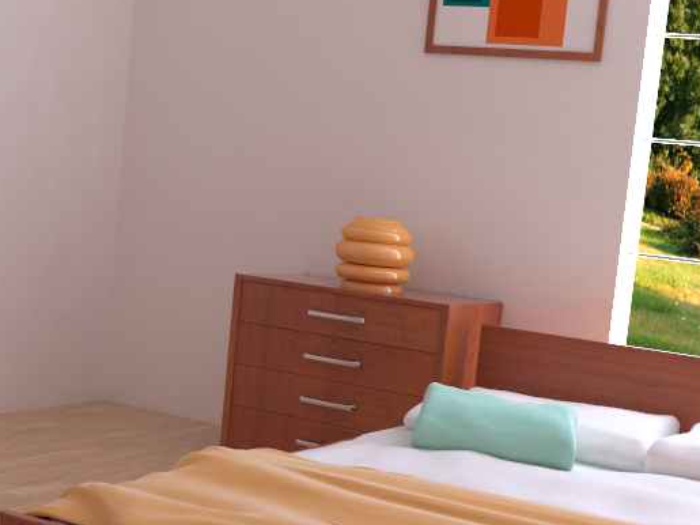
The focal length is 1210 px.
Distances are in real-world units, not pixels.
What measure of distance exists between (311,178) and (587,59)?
3.68ft

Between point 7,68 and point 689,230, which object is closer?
point 7,68

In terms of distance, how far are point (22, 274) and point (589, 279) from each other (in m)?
2.06

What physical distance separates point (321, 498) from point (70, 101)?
2.76 m

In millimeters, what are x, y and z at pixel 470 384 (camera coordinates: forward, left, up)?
(3923, -396, -398)

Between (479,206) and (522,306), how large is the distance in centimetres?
38

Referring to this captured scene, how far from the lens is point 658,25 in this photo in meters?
3.92

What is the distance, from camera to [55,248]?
466 centimetres

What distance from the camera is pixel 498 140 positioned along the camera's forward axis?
409cm

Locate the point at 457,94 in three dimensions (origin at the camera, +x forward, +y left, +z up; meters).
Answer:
(4.17, -0.37, 0.57)

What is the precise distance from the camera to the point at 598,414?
3.33 metres

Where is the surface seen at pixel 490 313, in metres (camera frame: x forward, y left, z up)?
(3.99, -0.47, -0.17)

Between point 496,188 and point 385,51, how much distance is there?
2.15 feet

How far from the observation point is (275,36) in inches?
179

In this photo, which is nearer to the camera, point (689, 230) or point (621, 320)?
point (621, 320)

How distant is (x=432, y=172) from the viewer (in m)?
4.21

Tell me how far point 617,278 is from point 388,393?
838 mm

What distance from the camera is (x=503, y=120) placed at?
4080 mm

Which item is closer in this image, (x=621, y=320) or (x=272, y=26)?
(x=621, y=320)

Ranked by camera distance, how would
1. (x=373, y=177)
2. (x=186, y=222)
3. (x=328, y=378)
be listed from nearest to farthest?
(x=328, y=378)
(x=373, y=177)
(x=186, y=222)

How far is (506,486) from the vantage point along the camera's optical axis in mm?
2652

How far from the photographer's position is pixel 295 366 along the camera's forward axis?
401 centimetres

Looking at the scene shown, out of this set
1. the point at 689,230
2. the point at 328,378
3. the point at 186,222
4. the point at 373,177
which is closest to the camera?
the point at 328,378
